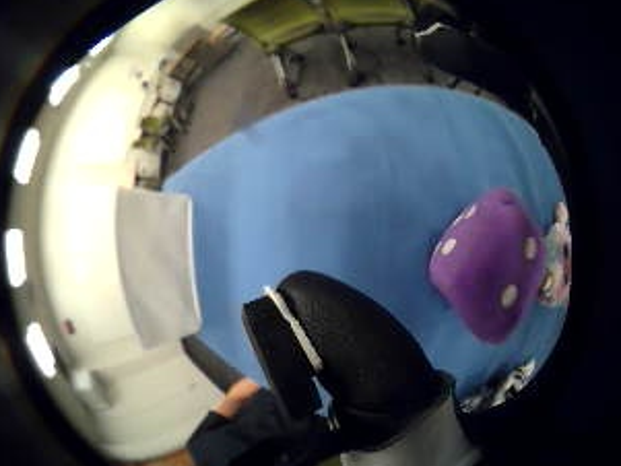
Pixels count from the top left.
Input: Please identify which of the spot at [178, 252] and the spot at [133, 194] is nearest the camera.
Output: The spot at [133, 194]
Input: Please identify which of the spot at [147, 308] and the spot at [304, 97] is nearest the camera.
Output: The spot at [147, 308]
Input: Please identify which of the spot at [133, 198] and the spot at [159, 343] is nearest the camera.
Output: The spot at [133, 198]
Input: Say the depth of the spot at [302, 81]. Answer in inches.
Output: Roughly 35.1 inches
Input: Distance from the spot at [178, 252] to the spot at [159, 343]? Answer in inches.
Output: Roughly 8.2 inches
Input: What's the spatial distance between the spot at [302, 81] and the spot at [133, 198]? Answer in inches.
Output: Roughly 52.4 inches
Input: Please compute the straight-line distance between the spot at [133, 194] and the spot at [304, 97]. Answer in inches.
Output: Roughly 46.8 inches
